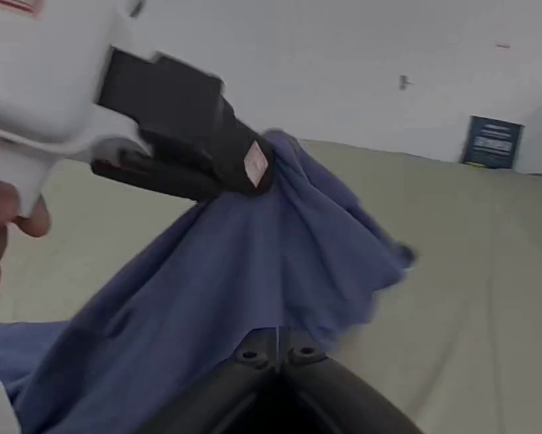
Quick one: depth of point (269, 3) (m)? ~0.930 m.
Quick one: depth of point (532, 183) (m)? ~0.847 m.
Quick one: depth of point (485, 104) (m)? ~0.946 m.
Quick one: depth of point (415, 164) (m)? ~0.935 m.
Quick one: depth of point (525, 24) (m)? ~0.807 m.
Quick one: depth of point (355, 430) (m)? ~0.066 m.
